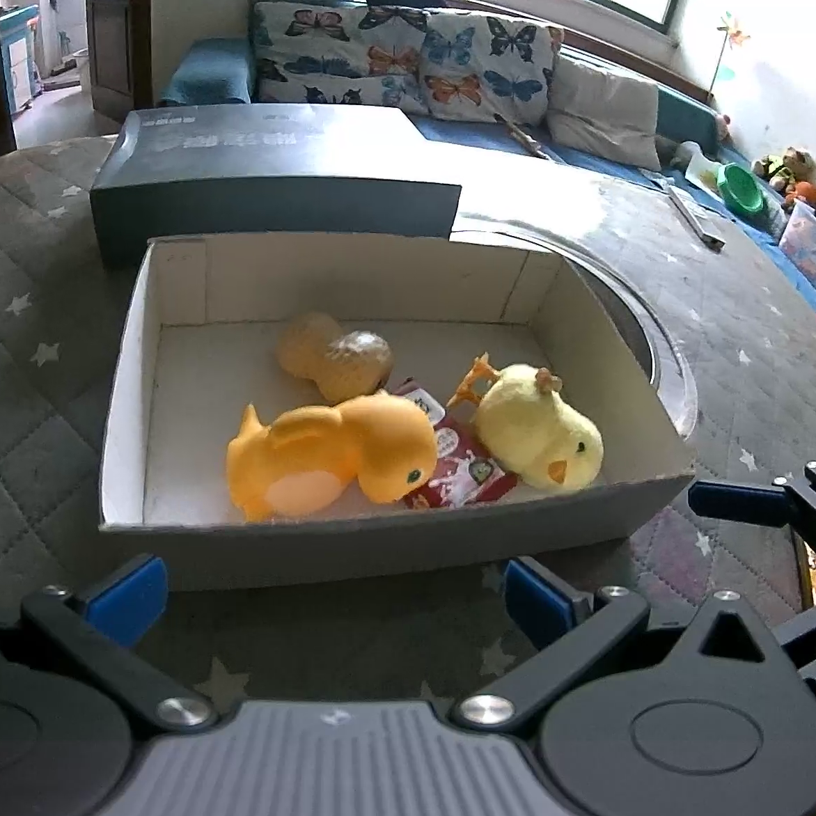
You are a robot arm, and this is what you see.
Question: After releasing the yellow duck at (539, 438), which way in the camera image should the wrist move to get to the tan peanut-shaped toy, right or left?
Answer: left

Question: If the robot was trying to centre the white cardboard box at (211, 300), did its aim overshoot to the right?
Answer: yes

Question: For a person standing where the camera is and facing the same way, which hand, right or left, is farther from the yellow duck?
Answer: left

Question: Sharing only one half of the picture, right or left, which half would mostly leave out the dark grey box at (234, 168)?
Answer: right

